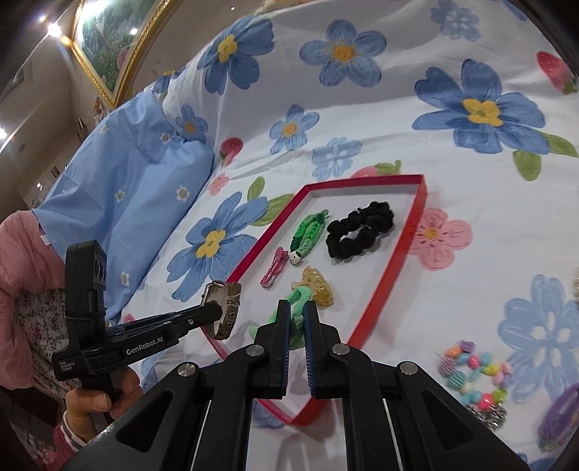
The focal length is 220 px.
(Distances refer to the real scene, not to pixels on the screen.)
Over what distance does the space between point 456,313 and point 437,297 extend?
24mm

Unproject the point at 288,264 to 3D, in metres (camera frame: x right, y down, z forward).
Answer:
(-0.007, 0.021, 0.300)

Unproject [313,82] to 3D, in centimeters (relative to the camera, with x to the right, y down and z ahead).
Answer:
(4.2, -36.4, 38.7)

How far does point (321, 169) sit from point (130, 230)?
57.4cm

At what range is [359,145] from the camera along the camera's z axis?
1.183ft

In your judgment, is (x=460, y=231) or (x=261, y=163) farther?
(x=261, y=163)

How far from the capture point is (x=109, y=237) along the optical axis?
57.0 cm

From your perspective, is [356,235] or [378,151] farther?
[378,151]

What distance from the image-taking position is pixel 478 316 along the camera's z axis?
0.416ft

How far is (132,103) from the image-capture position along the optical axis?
24.58 inches

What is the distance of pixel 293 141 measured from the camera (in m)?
0.469

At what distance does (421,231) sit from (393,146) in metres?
0.177

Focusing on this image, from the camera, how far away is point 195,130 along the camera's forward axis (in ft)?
2.103

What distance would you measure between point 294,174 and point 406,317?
0.360 m

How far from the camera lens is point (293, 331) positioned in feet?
0.408

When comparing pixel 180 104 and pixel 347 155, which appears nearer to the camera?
pixel 347 155

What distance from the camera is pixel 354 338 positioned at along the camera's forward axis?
0.155m

